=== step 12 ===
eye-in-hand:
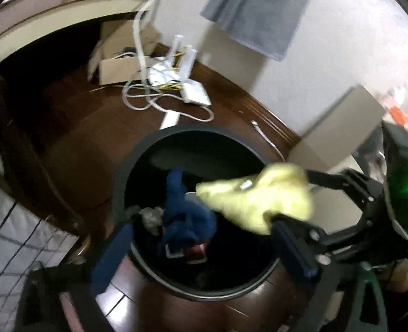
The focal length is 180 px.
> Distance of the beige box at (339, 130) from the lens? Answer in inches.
15.8 inches
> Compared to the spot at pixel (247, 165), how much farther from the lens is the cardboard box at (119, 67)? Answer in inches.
8.9 inches
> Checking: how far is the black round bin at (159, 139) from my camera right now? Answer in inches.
8.8 inches
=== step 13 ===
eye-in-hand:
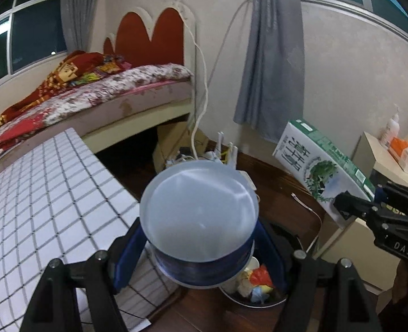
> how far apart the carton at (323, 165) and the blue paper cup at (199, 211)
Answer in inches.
5.5 inches
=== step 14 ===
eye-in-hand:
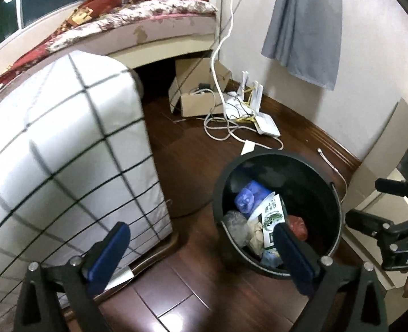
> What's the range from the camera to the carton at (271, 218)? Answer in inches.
13.8 inches
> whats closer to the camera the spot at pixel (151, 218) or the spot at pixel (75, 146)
the spot at pixel (75, 146)
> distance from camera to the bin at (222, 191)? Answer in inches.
10.6 inches
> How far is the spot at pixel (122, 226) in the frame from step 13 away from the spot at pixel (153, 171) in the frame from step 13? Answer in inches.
32.4 inches
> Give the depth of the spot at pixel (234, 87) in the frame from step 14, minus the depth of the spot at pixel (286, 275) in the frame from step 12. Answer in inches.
20.1 inches
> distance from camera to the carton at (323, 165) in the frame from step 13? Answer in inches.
5.9 inches
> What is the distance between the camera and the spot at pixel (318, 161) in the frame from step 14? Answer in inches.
25.4 inches
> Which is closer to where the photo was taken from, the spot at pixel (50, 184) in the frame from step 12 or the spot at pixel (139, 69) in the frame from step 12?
the spot at pixel (50, 184) in the frame from step 12
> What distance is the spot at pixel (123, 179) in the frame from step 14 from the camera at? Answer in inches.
5.4 inches
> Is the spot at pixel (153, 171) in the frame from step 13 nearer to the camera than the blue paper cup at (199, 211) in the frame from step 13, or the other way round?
the blue paper cup at (199, 211) in the frame from step 13
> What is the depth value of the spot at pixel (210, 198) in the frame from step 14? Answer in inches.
20.8 inches
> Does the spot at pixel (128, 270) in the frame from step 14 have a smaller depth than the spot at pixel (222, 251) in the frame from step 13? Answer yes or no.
no
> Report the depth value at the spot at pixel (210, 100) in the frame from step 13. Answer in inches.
38.7 inches
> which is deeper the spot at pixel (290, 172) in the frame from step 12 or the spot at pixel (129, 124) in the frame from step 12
the spot at pixel (129, 124) in the frame from step 12
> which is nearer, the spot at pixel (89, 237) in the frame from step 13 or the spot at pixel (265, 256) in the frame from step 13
the spot at pixel (265, 256) in the frame from step 13
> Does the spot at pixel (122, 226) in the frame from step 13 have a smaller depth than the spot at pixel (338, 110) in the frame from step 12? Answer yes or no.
yes
